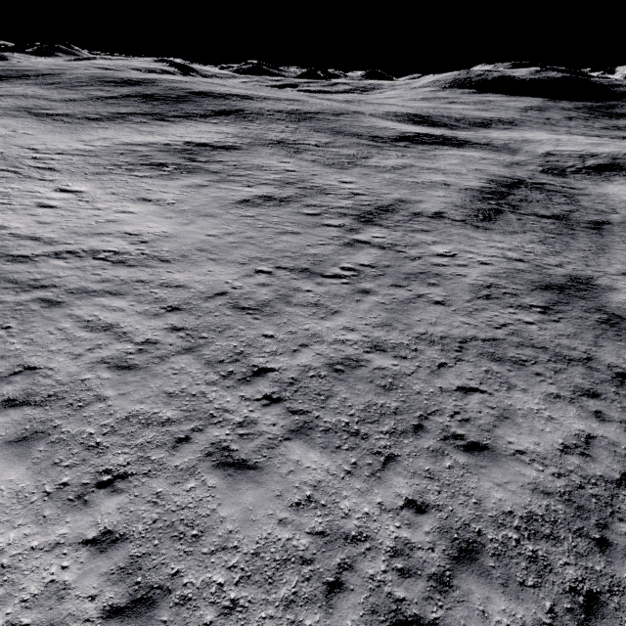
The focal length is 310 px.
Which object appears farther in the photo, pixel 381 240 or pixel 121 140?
pixel 121 140

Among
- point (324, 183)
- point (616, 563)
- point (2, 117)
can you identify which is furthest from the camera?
point (2, 117)

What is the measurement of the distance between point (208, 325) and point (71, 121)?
44.7 m

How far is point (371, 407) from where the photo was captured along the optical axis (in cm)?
857

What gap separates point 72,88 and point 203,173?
184 ft

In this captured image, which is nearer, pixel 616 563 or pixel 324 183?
pixel 616 563

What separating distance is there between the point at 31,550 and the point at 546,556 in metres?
9.39

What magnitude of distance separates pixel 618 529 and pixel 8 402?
45.4 feet

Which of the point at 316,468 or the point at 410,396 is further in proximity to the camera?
the point at 410,396

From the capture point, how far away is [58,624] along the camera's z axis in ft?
14.8

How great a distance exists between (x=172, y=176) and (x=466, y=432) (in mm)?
25866

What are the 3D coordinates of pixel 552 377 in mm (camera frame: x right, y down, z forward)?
(7915, 2120, 10359)

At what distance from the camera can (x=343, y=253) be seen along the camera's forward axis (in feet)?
52.9

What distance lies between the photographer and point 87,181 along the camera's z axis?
2125cm

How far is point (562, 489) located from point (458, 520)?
2.96 m

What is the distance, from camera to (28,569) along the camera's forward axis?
4922 mm

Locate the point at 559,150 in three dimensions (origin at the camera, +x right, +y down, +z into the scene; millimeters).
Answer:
(33880, -22341, 42938)

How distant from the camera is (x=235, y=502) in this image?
6.20 meters

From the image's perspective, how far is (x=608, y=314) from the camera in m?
13.8

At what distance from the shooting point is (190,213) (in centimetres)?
1845

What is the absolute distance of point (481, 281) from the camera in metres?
15.0

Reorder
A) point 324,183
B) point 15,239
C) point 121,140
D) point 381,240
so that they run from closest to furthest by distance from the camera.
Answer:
point 15,239
point 381,240
point 324,183
point 121,140

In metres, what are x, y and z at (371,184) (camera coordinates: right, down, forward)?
(4.93, -10.90, 26.53)
